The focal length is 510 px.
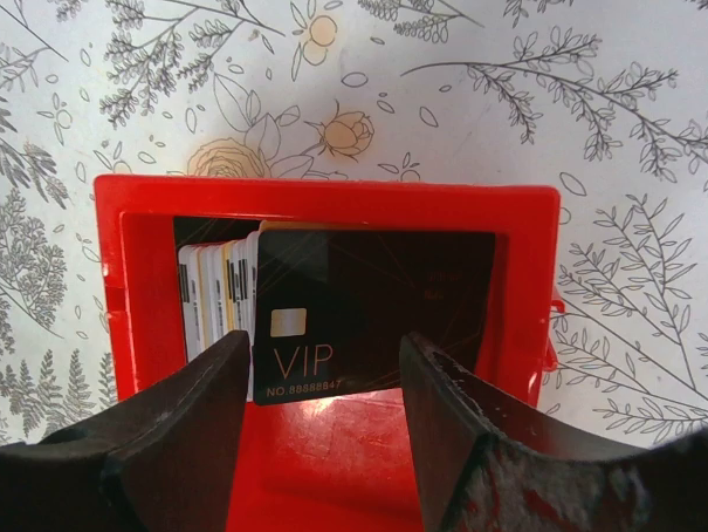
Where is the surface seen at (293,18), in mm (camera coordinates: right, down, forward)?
(-23, -92, 189)

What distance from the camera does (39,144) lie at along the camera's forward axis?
22.7 centimetres

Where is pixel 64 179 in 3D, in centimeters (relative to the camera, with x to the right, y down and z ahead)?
(-13.5, -4.0, 22.8)

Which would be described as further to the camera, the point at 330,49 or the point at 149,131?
the point at 149,131

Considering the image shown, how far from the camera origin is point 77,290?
240 millimetres

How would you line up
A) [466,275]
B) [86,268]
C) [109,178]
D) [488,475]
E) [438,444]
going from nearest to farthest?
1. [488,475]
2. [438,444]
3. [109,178]
4. [466,275]
5. [86,268]

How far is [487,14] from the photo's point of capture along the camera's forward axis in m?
0.175

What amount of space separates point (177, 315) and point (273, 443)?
10.4 cm

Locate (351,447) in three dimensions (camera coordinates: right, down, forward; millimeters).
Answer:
(-1, 81, 224)

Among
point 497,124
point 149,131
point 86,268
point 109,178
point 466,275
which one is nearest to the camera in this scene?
point 109,178

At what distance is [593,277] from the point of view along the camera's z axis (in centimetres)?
18.5

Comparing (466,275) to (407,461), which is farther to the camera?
(407,461)

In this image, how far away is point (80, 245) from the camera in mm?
234

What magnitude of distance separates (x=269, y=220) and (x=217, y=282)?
0.028m

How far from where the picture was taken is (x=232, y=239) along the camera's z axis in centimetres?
15.5

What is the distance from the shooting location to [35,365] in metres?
0.258

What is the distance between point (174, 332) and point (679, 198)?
0.171 m

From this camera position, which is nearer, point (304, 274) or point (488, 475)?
point (488, 475)

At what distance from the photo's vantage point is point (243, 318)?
152 millimetres

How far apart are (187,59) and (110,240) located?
10.1cm

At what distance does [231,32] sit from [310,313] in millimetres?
120

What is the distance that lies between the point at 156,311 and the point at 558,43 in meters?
0.155

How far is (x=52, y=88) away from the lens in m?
0.219
